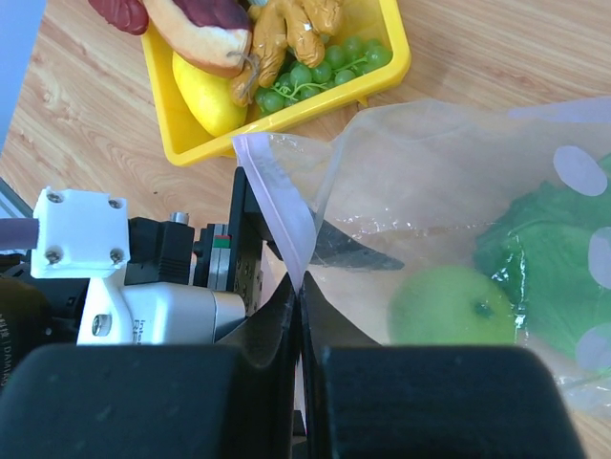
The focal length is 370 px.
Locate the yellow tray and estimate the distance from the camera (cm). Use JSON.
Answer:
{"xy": [396, 58], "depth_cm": 27.1}

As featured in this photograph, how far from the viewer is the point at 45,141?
55.6 cm

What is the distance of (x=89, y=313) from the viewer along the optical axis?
95 millimetres

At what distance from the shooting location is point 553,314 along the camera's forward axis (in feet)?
0.86

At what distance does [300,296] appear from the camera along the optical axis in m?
0.11

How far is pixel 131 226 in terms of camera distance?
0.09 m

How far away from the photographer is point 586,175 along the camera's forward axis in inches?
10.88

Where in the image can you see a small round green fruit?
[448, 306]

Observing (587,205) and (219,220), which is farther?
(219,220)

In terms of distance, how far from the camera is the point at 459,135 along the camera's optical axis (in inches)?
11.43

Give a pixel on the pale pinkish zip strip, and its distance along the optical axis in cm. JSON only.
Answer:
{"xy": [277, 191], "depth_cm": 15.6}

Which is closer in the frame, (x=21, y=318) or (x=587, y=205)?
(x=21, y=318)

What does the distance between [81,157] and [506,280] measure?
1.787 ft

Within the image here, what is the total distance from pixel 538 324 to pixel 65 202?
0.30m

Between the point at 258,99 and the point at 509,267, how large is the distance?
0.831 ft

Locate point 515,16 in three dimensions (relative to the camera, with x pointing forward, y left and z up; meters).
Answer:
(0.290, -0.170, 0.167)

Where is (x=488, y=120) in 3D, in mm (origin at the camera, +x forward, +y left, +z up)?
(294, -150, 86)

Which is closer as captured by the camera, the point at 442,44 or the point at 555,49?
the point at 555,49

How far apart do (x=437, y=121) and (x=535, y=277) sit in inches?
5.48

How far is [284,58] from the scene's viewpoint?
316 mm

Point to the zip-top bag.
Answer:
(430, 182)
